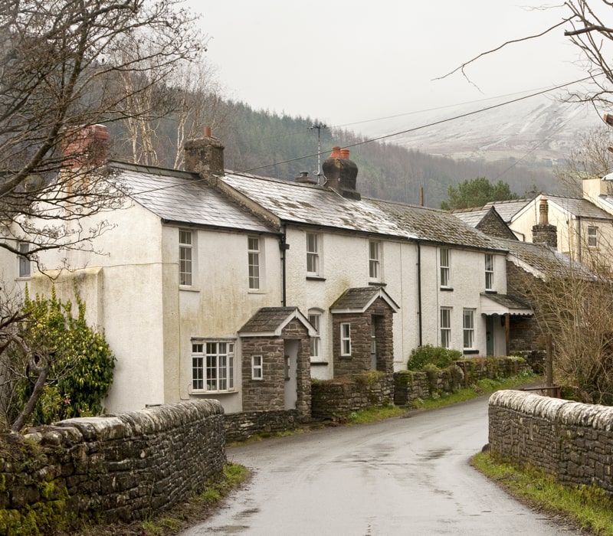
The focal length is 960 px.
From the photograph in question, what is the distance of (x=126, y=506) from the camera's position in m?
11.1

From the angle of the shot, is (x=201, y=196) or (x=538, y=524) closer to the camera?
(x=538, y=524)

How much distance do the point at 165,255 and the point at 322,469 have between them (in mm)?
9308

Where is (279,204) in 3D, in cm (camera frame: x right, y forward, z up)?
(-90, 3184, 209)

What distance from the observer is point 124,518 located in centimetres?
1103

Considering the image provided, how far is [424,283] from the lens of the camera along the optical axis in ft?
122

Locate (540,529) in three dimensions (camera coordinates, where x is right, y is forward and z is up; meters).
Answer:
(2.88, 11.85, -3.22)

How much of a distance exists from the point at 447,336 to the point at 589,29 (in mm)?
30331

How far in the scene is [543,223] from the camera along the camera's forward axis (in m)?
51.2

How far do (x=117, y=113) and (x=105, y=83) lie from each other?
2.21ft

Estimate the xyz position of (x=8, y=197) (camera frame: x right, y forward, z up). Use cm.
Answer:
(-400, 1291, 94)

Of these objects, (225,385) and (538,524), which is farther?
(225,385)

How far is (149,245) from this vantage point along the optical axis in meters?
26.4

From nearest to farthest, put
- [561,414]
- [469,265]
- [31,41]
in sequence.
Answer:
1. [31,41]
2. [561,414]
3. [469,265]

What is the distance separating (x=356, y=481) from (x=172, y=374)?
10112 mm

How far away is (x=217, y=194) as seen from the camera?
31.2m

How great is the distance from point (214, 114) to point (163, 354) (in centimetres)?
2392

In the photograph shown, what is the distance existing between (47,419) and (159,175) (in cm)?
855

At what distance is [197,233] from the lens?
89.6 feet

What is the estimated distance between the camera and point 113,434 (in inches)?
429

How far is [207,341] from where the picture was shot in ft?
90.3

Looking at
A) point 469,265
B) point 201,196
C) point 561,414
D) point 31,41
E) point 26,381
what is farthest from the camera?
point 469,265

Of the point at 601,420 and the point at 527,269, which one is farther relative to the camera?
the point at 527,269
